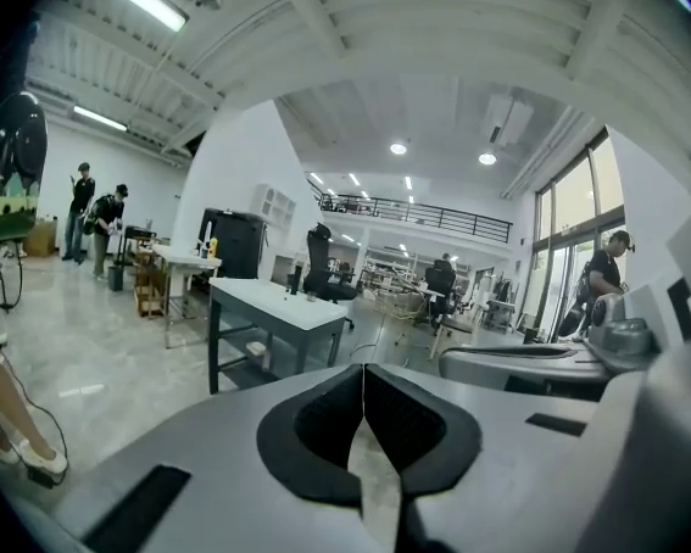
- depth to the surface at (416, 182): 21ft
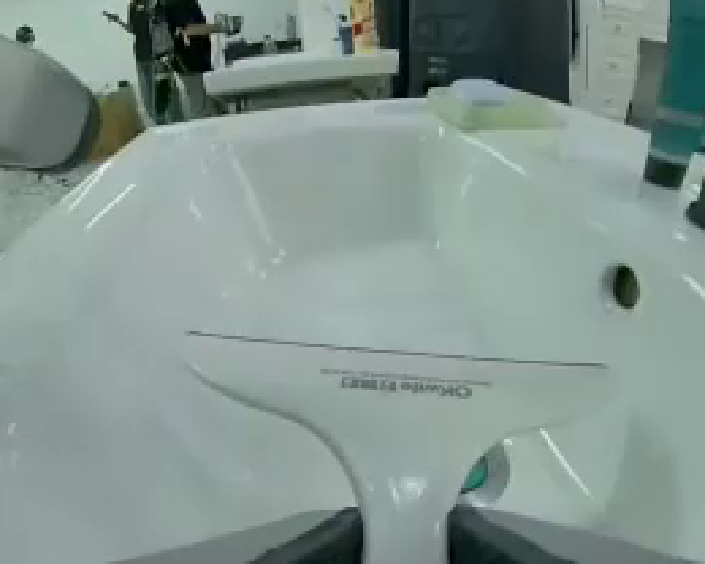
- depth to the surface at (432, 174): 1ft
